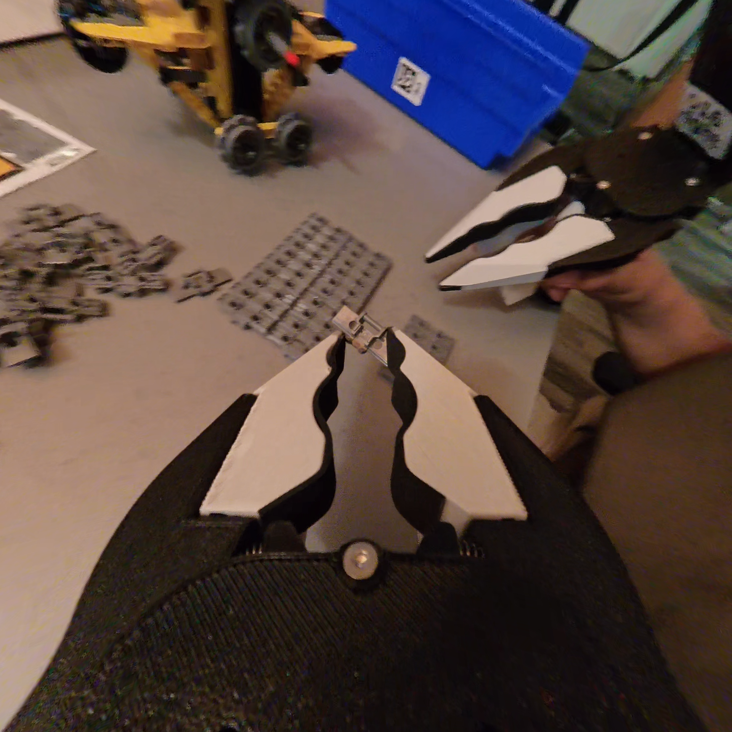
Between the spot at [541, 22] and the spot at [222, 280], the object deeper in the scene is the spot at [541, 22].
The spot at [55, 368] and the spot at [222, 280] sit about 99 millimeters from each other.
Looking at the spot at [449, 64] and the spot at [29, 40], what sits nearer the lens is the spot at [29, 40].
